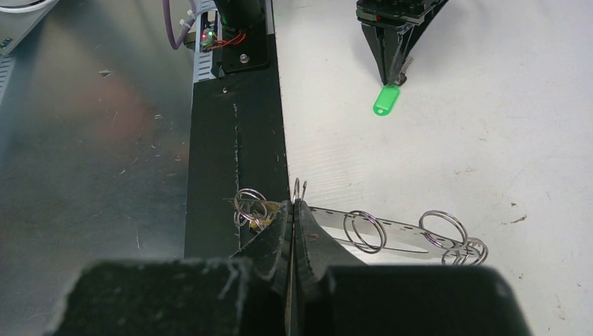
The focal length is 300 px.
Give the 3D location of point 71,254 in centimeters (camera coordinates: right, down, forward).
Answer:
(-27.5, 10.2, 36.4)

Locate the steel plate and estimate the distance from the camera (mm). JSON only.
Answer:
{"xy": [91, 140], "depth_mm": 428}

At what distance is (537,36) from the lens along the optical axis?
38.7 cm

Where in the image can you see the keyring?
(366, 231)

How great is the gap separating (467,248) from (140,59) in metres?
0.522

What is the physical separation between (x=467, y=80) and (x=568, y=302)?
0.257 meters

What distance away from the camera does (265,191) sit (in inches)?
14.18

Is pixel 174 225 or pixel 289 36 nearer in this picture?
pixel 174 225

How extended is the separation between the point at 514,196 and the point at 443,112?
12.1 cm

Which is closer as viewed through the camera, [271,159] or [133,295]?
[133,295]

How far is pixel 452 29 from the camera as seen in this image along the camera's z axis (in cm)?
41.1

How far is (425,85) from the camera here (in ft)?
1.257

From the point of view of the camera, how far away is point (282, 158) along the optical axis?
37.5 centimetres

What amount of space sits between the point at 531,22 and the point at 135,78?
0.568 meters

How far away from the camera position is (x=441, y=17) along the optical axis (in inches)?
16.58

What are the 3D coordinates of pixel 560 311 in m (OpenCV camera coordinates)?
(0.239, 0.127, 0.271)

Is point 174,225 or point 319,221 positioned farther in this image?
point 174,225

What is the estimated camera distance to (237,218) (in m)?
0.350

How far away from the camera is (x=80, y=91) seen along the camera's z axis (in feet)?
1.540
